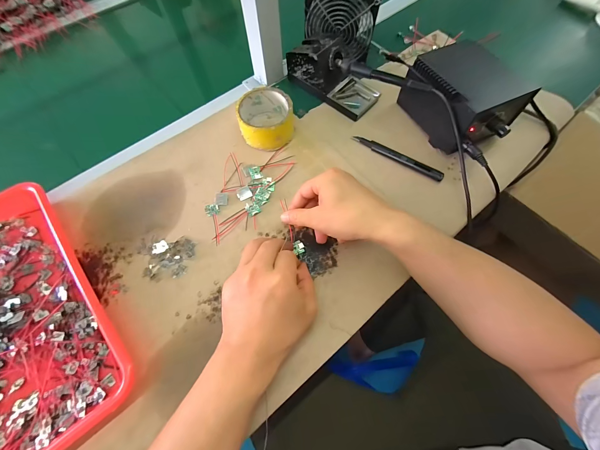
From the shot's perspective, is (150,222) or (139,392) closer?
(139,392)

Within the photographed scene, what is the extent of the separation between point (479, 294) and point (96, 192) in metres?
0.508

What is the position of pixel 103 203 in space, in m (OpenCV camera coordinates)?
(-0.285, -0.031, 0.366)

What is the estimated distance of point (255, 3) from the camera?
0.353m

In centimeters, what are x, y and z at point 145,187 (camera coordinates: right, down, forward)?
(-23.8, -5.8, 38.9)

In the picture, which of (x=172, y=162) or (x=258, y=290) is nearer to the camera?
(x=258, y=290)

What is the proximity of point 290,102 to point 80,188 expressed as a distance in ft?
1.098

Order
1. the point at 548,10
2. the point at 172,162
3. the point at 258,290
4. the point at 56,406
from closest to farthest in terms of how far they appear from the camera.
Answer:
the point at 258,290 → the point at 56,406 → the point at 172,162 → the point at 548,10

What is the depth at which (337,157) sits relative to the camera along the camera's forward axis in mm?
403

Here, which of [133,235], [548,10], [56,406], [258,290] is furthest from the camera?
[548,10]

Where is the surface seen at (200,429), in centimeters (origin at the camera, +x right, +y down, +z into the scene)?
(-8.4, 17.3, 21.3)

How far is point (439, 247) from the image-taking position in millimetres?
254

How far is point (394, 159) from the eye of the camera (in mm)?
396

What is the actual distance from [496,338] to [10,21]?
1019 millimetres

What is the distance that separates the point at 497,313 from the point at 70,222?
0.529 meters

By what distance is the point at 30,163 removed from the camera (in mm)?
452

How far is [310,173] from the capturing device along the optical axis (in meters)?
0.391

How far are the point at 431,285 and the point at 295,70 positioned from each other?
437mm

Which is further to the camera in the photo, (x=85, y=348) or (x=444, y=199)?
(x=444, y=199)

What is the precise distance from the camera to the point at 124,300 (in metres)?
0.320

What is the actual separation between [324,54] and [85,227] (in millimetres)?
436

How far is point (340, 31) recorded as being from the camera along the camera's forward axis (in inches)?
17.05

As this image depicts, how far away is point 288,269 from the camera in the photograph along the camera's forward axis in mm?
255
